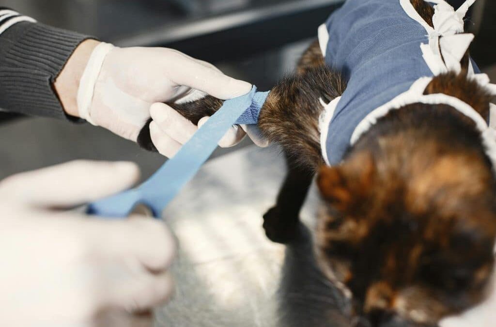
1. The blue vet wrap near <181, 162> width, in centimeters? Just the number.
2.1
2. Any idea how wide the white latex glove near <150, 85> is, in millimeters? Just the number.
115
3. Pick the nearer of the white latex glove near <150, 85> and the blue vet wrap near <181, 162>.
blue vet wrap
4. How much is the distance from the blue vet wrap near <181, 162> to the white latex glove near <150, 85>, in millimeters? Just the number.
224
